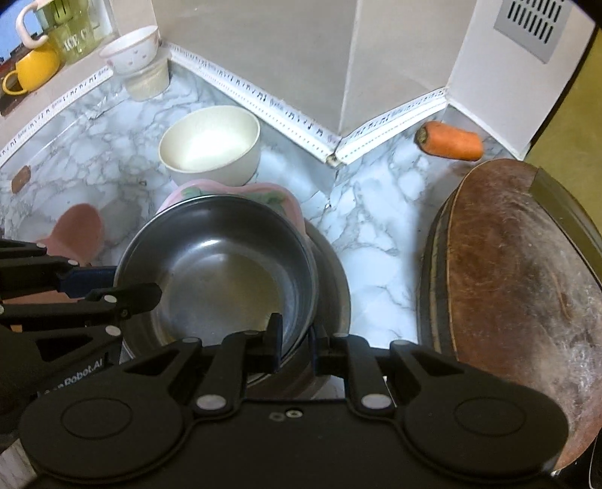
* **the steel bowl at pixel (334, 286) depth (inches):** 7
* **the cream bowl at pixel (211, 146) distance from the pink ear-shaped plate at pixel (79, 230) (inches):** 7
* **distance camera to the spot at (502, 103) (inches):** 10
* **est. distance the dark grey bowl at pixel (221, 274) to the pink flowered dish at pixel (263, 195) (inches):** 2
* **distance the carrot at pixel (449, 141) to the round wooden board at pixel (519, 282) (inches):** 8
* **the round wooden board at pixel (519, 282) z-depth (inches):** 8
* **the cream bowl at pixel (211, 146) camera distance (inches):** 13
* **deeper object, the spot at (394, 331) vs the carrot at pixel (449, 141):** carrot at pixel (449, 141)
